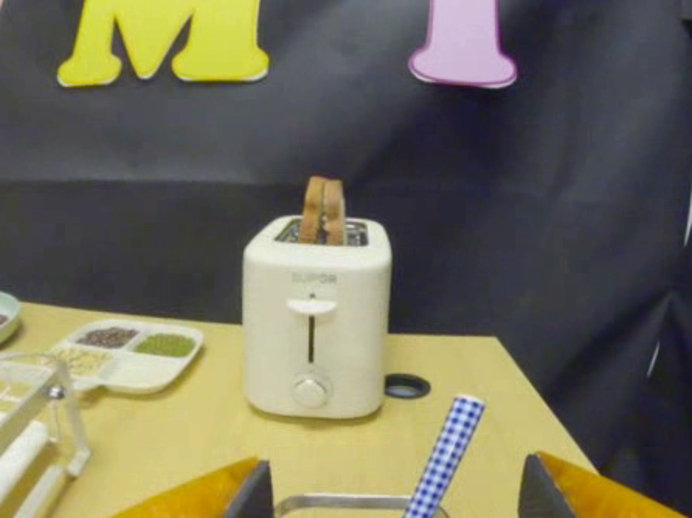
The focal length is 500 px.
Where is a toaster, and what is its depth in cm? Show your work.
Location: (311, 286)
Edges: (242, 314), (386, 320)
Size in pixels = √((386 − 242)² + (320 − 314)²) = 144 px
Real size ≈ 11.7 cm
Distance = focal length × real size ÷ size in pixels = 500 × 11.7 ÷ 144 = 40.6 cm
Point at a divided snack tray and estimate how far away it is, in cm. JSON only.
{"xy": [124, 355], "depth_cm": 46.2}
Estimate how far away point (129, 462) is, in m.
0.311
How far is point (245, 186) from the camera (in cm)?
68.9
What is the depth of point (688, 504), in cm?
67.8
